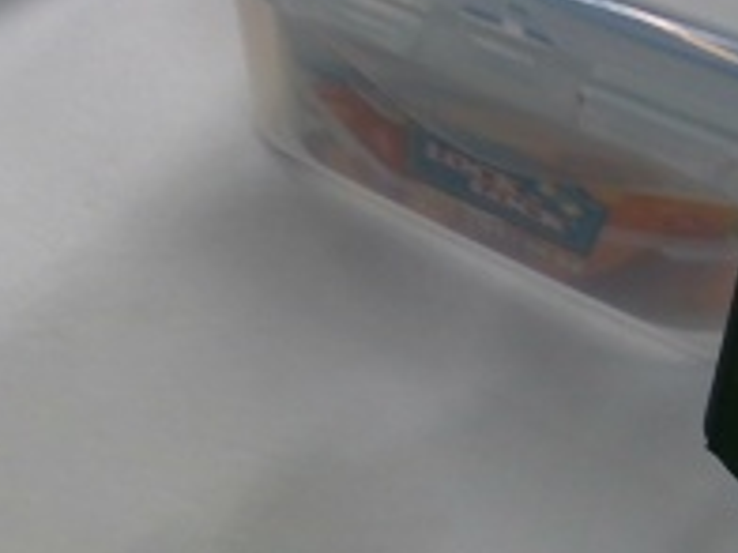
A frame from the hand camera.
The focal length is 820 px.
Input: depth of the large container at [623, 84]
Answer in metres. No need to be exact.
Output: Looks like 0.11 m.
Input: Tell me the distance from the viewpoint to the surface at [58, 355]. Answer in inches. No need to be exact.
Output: Estimated at 6 in.
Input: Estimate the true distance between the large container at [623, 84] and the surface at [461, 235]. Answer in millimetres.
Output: Roughly 61 mm.
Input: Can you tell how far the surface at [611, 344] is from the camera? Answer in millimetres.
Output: Depth: 154 mm.
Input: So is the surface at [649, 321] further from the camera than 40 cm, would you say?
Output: No
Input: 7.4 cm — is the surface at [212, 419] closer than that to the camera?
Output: No
